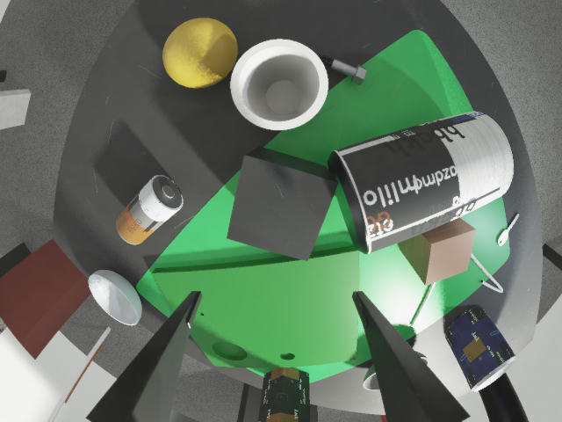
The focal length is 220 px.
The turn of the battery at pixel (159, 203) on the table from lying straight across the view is 34 degrees.
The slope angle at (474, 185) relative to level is 2 degrees.
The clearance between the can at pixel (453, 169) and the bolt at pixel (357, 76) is 4.0 cm.
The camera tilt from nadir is 22 degrees.
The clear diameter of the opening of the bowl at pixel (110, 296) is 7.9 cm.
